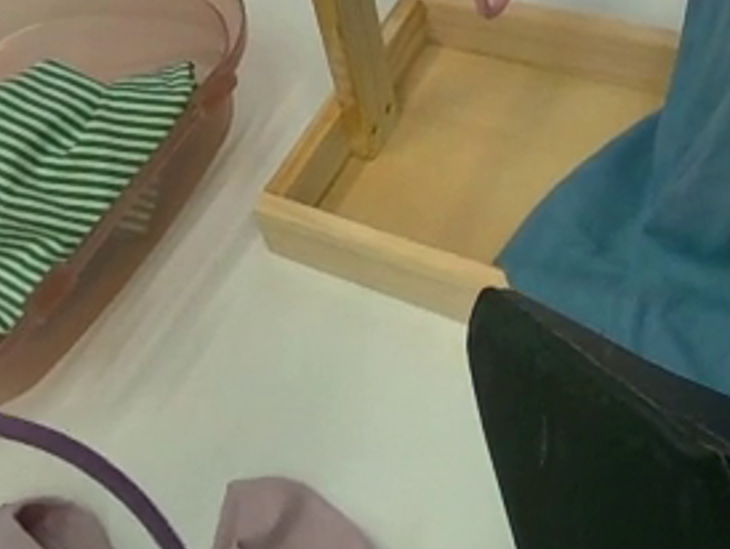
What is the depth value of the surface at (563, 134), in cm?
75.5
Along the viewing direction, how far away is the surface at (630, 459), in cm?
10.4
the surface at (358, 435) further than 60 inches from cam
no
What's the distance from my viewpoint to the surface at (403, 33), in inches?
31.1
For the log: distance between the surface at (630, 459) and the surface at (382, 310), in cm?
59.7
